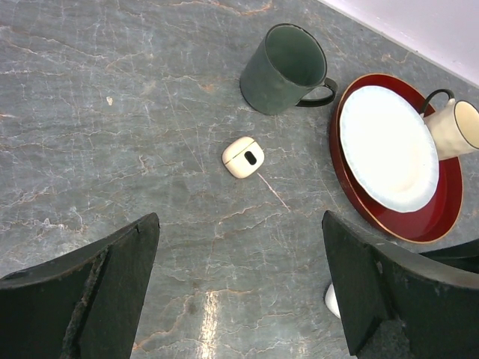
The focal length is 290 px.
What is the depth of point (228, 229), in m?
0.358
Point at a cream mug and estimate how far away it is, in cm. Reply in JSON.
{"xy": [453, 126], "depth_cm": 47.1}
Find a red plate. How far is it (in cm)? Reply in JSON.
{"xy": [424, 226], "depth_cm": 49.9}
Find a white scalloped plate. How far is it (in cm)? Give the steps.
Pixel: (386, 138)
Edges: (359, 89), (419, 209)
Size in pixels = √((419 − 359)² + (209 − 89)²) = 134 px
Physical size ≈ 20.6 cm
Depth = focal length × physical size ÷ size in pixels = 290 × 20.6 ÷ 134 = 44.6 cm
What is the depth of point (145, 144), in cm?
34.2
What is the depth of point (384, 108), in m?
0.487
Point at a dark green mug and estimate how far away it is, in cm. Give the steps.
Pixel: (287, 67)
Edges: (241, 75), (325, 60)
Size in pixels = √((325 − 241)² + (75 − 60)²) = 85 px
Physical size ≈ 11.3 cm
Depth = focal length × physical size ÷ size in pixels = 290 × 11.3 ÷ 85 = 38.6 cm
